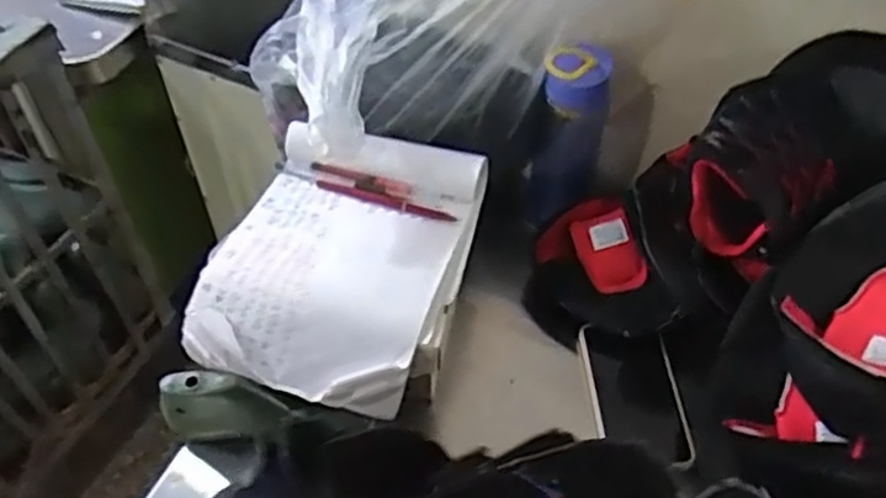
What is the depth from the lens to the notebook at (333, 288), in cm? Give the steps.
Opposite edges: (372, 135), (297, 398)
Physical span across the line of sight ≈ 24.7 cm
Span in pixels = √((372 - 297)² + (398 - 135)²) = 273 px
Focal length ≈ 770 px
Distance = focal length · physical span / span in pixels = 770 · 24.7 / 273 = 69.7 cm
